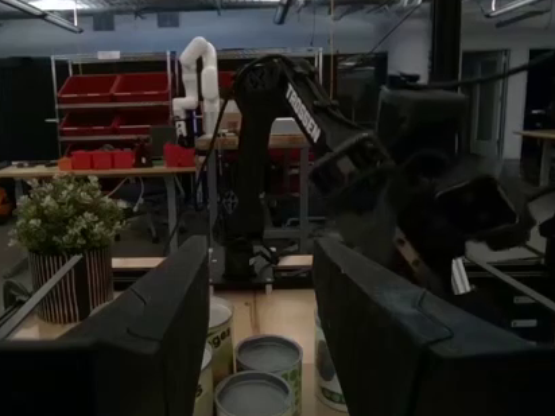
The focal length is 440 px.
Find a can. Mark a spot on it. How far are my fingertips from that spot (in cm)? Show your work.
Where the fingertips would meet: pixel (271, 262), depth ≈ 11.0 cm
Can: pixel (252, 395), depth ≈ 37.1 cm
Forward = object depth − fingertip depth = 37.1 − 11.0 = 26.1 cm
Right of the fingertips ≈ 0.8 cm
Down from the fingertips ≈ 15.9 cm
Distance = √(forward² + right² + down²) = √(26.1² + 0.8² + 15.9²) = 30.6 cm
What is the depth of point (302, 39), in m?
5.171
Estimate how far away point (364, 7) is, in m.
5.080
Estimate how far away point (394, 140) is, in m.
0.383
